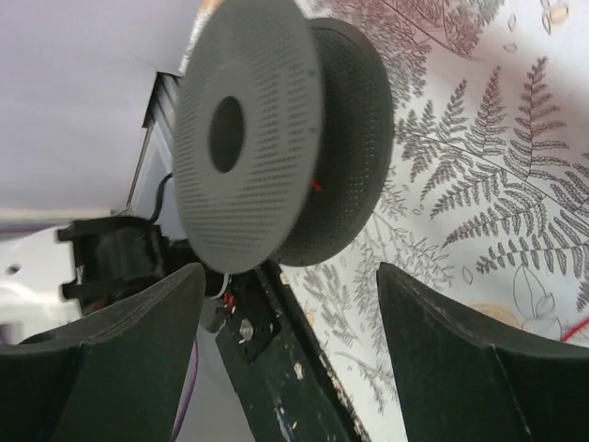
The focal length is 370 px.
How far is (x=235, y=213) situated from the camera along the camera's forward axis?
0.824ft

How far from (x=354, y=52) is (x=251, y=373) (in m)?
0.297

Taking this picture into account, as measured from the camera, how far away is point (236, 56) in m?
0.251

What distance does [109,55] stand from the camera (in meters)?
0.483

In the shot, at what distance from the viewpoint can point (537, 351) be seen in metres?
0.064

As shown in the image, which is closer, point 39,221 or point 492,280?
point 492,280

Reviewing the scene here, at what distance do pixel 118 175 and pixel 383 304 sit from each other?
1.968ft

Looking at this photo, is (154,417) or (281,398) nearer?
(154,417)

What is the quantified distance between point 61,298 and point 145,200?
1.180ft

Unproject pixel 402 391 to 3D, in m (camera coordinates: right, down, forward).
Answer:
(0.035, 0.055, 0.117)

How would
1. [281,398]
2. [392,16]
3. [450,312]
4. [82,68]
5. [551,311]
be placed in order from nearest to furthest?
[450,312] < [551,311] < [392,16] < [281,398] < [82,68]

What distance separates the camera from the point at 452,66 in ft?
0.669

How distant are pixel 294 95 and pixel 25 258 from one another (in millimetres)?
229

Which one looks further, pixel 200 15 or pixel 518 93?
pixel 200 15

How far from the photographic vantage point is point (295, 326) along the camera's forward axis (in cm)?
32.3

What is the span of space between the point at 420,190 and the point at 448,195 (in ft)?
0.059

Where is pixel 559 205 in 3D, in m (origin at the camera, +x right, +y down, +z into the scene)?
(0.120, -0.007, 0.165)

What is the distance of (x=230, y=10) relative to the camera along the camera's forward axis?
0.258 m

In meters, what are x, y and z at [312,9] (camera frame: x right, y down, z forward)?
(0.014, -0.168, 0.292)

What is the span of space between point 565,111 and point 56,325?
0.340m

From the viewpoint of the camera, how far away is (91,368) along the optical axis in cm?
6.7

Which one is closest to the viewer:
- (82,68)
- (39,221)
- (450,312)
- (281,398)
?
(450,312)

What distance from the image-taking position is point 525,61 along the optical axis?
17.6 centimetres
